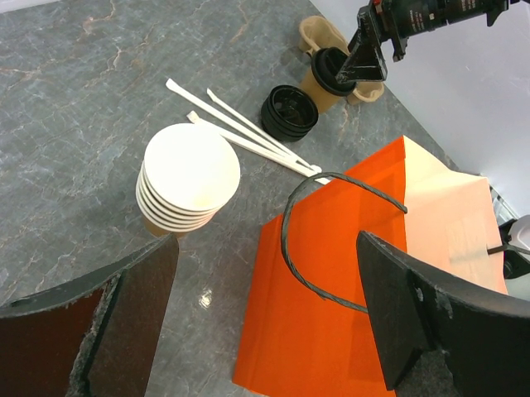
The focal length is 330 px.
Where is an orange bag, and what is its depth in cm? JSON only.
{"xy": [308, 346], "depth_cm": 27.5}
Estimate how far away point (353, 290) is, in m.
0.251
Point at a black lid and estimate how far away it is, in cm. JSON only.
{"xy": [328, 61], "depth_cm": 52.3}
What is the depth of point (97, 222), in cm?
39.1
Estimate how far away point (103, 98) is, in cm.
45.3
